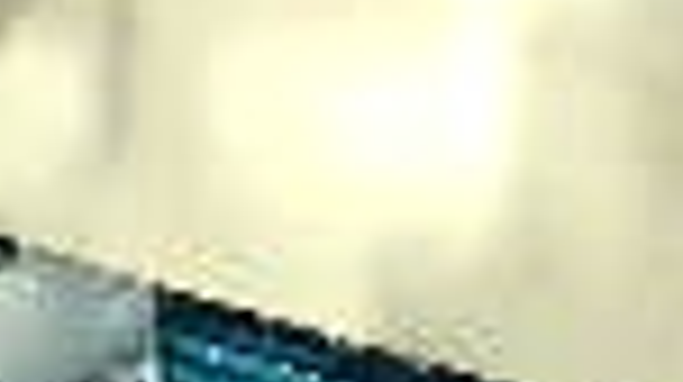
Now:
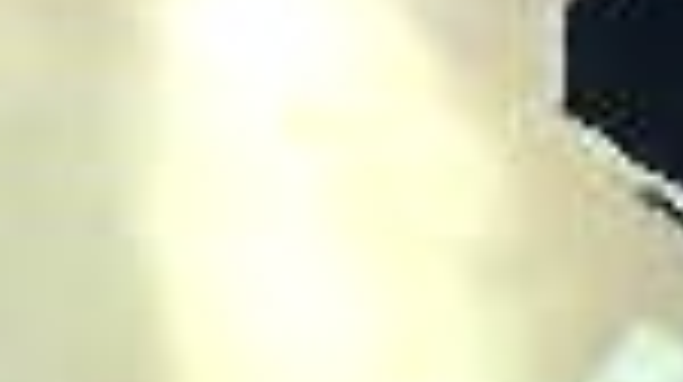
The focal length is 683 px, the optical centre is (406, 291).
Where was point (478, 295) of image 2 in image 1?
[589, 138]
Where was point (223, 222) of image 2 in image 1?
[506, 124]
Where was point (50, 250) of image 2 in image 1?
[431, 145]
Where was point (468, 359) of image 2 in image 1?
[588, 162]
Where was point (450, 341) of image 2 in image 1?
[582, 156]
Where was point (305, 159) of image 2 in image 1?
[536, 99]
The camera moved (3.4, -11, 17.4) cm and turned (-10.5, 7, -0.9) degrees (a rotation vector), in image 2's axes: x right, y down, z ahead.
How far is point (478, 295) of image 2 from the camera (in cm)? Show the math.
Match in image 1: (589, 138)
Lens distortion: small
With the camera's turn undone = (589, 138) rotated by (10.5, -7, 0.9) degrees = (513, 8)
Disparity in y = 8 - 295 = -287 px
Pixels from centre = 8 - 291 = -283 px
Depth = (focal length × move down - pixels from centre × move ahead) / disparity = (683 × (-11) - (-283) × 17.4) / (-287) = (-7513 - (-4924.2)) / (-287) = -2588.8 / (-287) = 9.0 cm
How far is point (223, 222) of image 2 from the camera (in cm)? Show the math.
Match in image 1: (506, 124)
Lens distortion: small
With the camera's turn undone = (506, 124) rotated by (10.5, -7, 0.9) degrees = (429, -13)
Disparity in y = -13 - 222 = -235 px
Pixels from centre = -13 - 291 = -304 px
Depth = (focal length × move down - pixels from centre × move ahead) / disparity = (683 × (-11) - (-304) × 17.4) / (-235) = (-7513 - (-5289.6)) / (-235) = -2223.4 / (-235) = 9.5 cm
